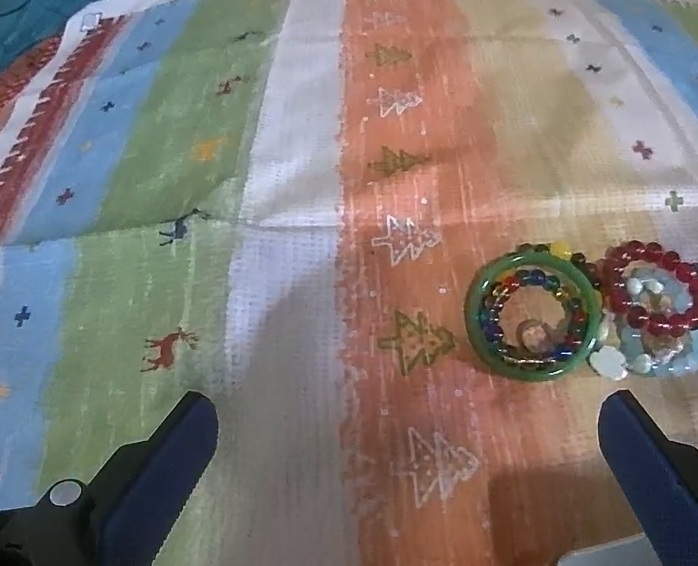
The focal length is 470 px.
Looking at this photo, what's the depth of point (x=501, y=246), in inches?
10.6 inches, roughly.
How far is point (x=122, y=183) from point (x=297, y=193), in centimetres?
Best guess: 14.5 centimetres.
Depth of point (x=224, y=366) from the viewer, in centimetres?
That's 24.2 centimetres.
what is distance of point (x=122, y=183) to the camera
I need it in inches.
Roughly 12.8 inches.
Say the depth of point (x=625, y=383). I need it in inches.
Somewhere near 8.6 inches.
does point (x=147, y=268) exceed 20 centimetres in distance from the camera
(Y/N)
Y
